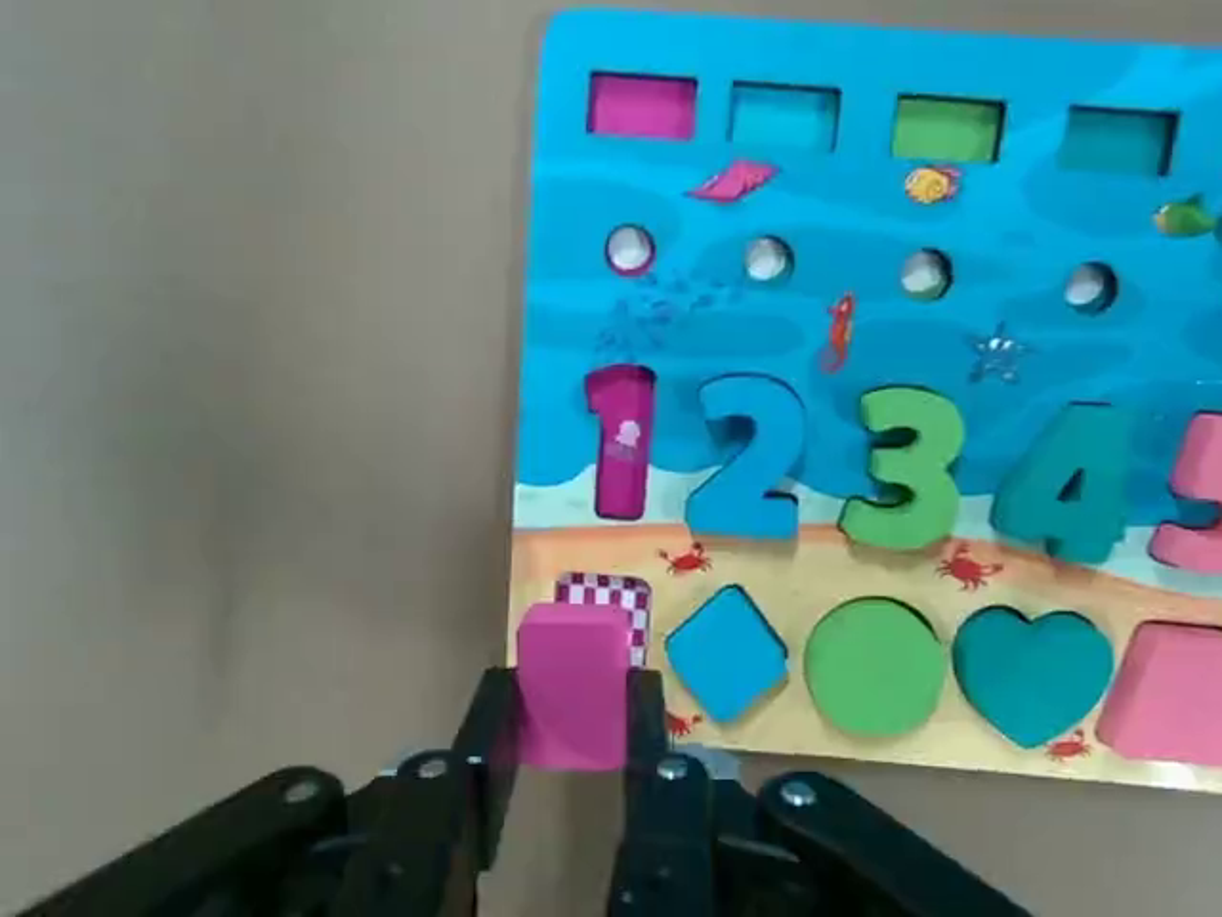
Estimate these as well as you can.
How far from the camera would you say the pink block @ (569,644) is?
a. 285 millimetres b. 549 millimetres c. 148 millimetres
c

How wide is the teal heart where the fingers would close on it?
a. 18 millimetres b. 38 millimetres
b

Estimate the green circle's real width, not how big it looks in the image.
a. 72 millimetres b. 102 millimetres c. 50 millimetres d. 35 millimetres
d

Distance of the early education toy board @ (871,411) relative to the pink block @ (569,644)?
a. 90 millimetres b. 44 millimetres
a

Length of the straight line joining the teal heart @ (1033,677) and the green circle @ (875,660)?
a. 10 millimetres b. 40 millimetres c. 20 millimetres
b

